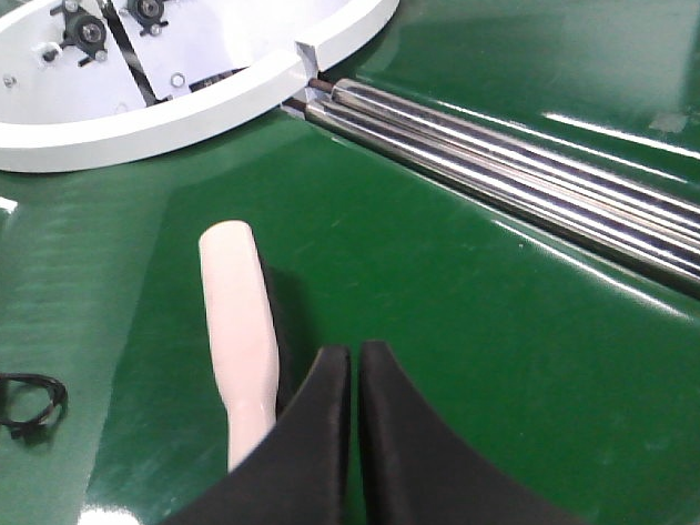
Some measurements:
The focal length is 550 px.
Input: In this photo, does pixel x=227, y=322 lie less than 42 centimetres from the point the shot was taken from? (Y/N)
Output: Y
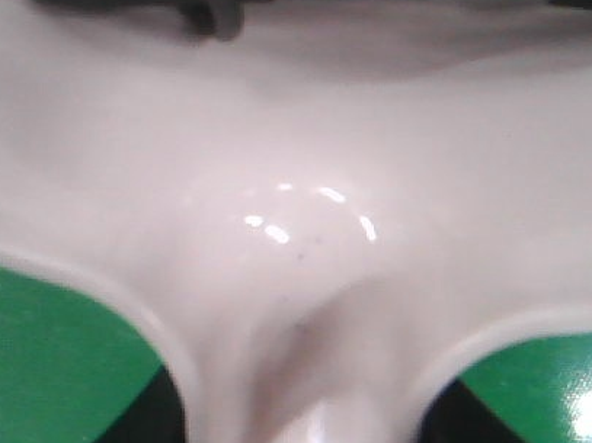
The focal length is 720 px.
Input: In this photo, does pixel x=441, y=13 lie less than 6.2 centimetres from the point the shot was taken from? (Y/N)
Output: N
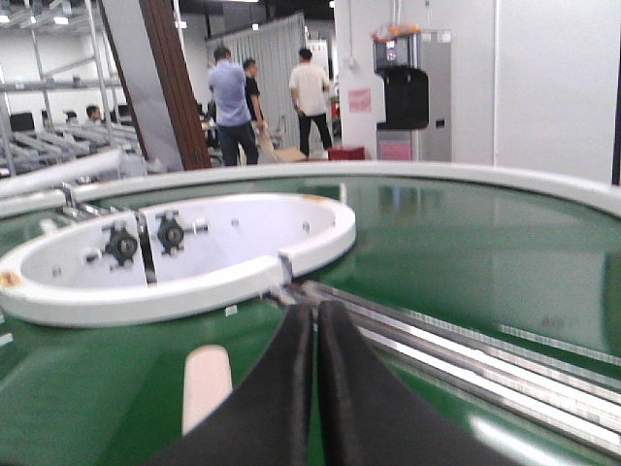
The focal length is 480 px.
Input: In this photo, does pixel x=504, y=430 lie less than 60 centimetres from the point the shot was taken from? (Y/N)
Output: Y
